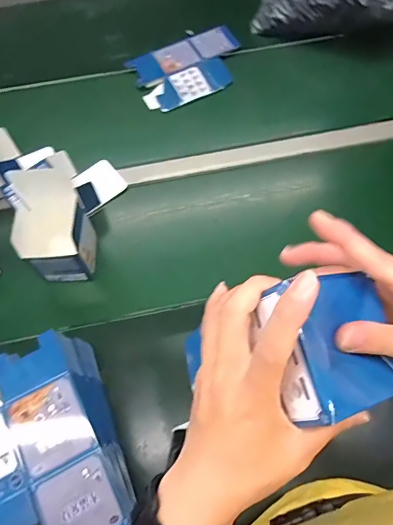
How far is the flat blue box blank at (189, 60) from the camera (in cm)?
84.3
